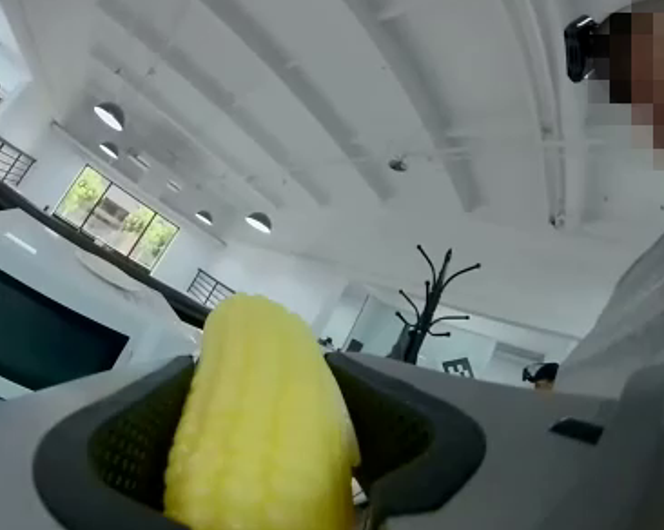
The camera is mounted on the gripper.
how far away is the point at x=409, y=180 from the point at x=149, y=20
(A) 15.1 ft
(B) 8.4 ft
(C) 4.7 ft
(A)

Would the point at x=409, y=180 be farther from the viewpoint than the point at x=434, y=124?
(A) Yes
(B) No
(A)

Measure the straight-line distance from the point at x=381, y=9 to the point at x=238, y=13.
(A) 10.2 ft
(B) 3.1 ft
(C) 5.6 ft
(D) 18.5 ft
(C)

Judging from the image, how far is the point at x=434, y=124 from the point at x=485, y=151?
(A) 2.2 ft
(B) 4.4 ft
(A)

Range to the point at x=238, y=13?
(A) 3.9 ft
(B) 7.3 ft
(B)

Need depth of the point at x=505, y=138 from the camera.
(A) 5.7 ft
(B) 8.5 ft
(B)

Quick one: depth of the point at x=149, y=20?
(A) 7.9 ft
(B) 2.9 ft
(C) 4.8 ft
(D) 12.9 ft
(A)

